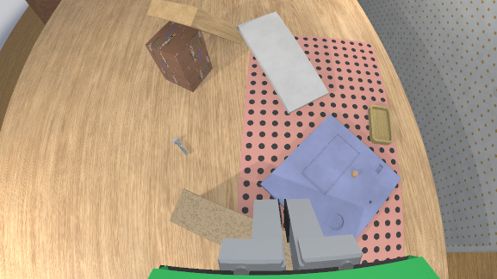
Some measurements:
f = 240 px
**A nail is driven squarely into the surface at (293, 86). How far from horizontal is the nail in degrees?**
73

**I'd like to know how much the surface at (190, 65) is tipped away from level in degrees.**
90

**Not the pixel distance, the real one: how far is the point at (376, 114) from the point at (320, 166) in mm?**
151

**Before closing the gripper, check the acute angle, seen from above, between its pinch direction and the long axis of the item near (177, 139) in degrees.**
47

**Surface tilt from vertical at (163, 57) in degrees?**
0

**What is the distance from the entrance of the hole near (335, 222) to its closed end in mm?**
4

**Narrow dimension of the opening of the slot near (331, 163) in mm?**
49

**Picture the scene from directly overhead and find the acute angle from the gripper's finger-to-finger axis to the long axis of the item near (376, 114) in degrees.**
83

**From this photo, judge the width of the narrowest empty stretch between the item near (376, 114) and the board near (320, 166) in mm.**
19

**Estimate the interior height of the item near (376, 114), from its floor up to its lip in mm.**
8

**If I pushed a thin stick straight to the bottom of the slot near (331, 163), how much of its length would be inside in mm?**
3

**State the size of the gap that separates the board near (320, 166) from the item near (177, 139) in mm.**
128

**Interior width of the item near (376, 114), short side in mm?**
33

